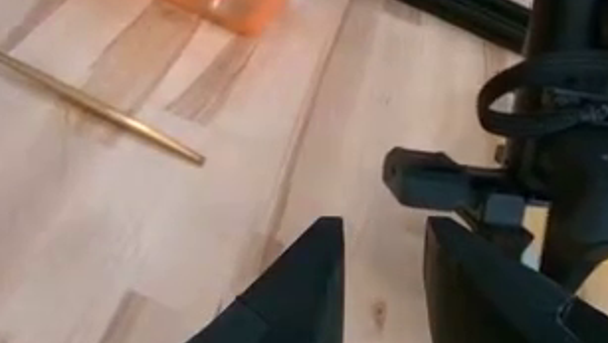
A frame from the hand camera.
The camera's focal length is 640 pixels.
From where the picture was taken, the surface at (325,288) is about 8 centimeters away.
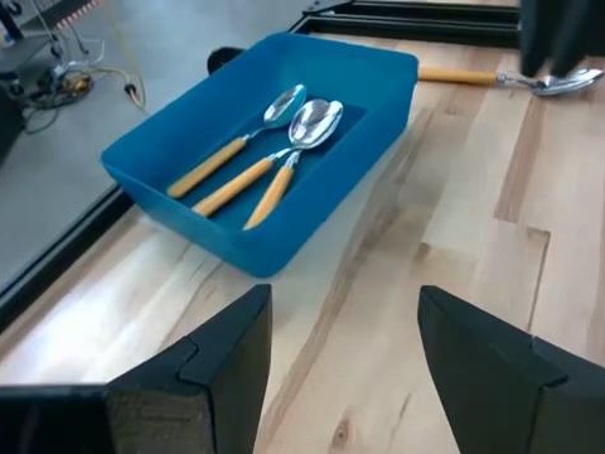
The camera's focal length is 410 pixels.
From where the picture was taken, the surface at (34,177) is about 199 centimeters away.
